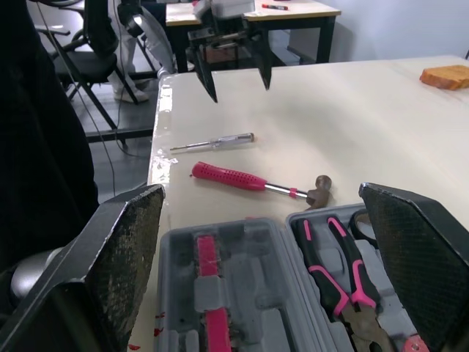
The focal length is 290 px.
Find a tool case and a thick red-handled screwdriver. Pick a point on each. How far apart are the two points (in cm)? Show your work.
Tool case: pixel (266, 290), depth ≈ 24.9 cm
Thick red-handled screwdriver: pixel (231, 177), depth ≈ 36.4 cm
Difference across the image ≈ 10.2 cm
Depth difference = 36.4 − 24.9 = 11.5 cm
Total distance = √(difference across the image² + depth difference²) = √(10.2² + 11.5²) = 15.4 cm
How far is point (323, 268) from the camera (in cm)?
25.1
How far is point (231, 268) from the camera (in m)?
0.268
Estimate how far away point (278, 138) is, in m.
0.456
